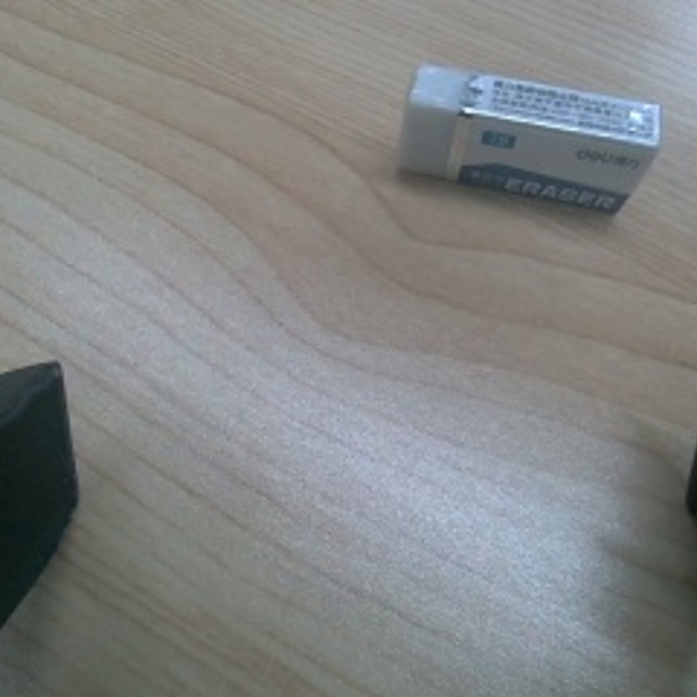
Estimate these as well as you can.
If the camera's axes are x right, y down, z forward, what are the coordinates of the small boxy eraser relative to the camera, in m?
(0.035, -0.037, 0.108)
